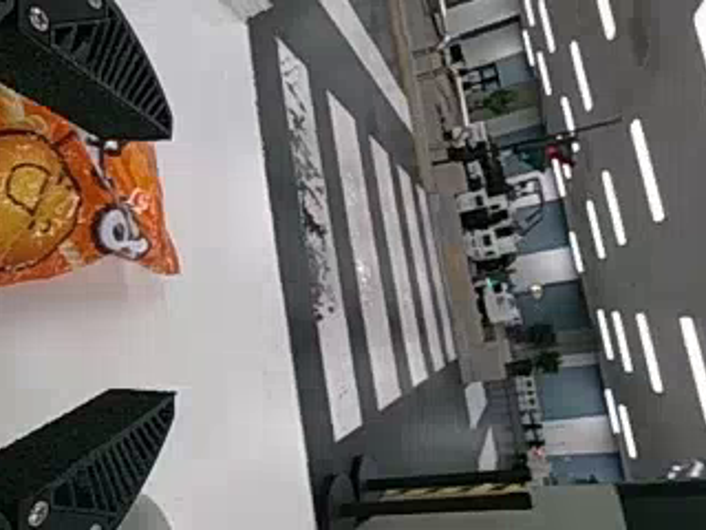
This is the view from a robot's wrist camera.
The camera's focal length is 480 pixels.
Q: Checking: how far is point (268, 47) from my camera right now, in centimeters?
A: ~259.5 cm
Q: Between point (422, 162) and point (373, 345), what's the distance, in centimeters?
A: ~380.9 cm
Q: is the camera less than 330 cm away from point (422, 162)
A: no
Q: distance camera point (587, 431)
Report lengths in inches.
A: ~489.8 in
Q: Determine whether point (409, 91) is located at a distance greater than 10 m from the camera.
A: no
